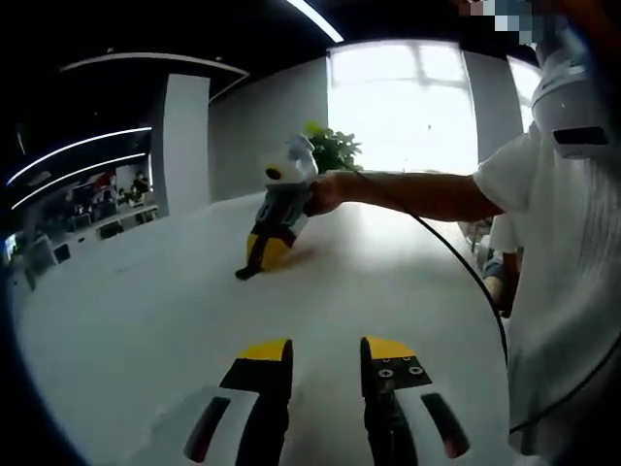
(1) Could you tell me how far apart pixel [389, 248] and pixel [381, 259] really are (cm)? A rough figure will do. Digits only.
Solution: 5
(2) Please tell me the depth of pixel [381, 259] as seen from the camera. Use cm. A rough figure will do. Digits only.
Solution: 31
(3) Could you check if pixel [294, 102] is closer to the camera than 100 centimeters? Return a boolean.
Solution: False
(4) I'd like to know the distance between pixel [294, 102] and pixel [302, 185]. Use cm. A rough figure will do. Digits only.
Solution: 262
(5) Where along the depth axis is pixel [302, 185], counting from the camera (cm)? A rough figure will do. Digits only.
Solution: 30
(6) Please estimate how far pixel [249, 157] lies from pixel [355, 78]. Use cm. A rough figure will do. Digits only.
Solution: 187
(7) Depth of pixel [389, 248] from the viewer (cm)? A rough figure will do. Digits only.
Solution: 35
